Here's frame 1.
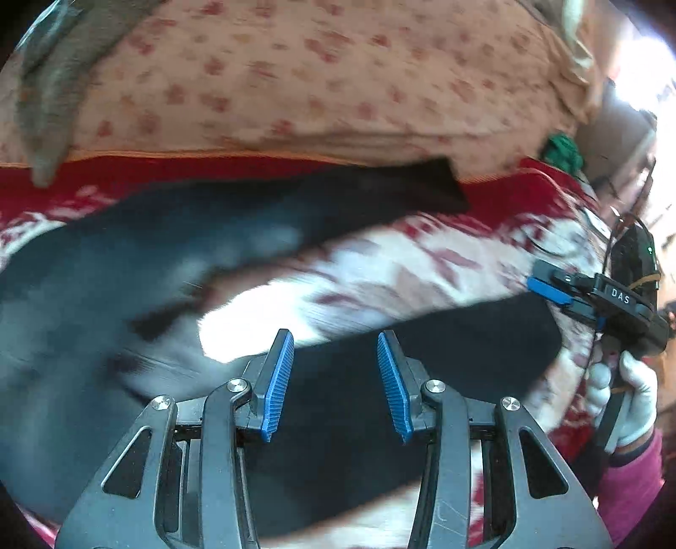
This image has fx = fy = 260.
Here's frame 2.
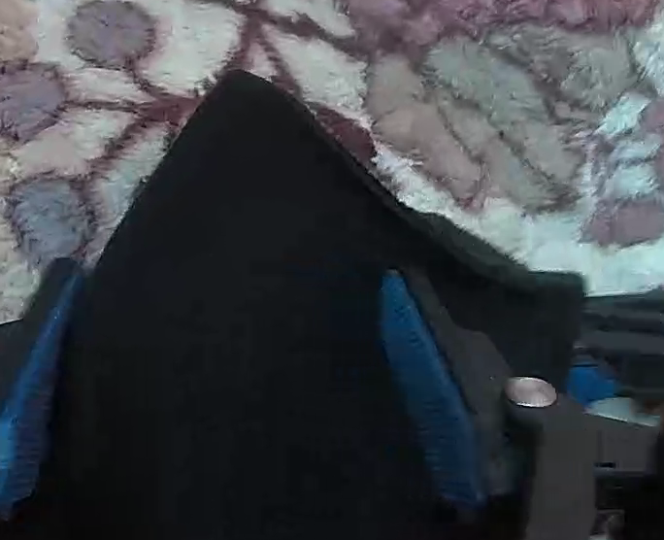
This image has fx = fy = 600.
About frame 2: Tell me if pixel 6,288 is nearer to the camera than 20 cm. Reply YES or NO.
YES.

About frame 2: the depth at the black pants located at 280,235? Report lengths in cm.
Approximately 12.8 cm.

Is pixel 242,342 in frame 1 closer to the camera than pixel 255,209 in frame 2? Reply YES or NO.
NO.

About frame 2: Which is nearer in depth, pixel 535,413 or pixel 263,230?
Pixel 535,413.

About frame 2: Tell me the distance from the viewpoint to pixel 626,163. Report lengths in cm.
Approximately 20.5 cm.

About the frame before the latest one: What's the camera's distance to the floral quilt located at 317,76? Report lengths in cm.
Approximately 27.0 cm.

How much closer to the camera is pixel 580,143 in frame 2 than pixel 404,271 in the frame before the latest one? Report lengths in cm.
3.7 cm.

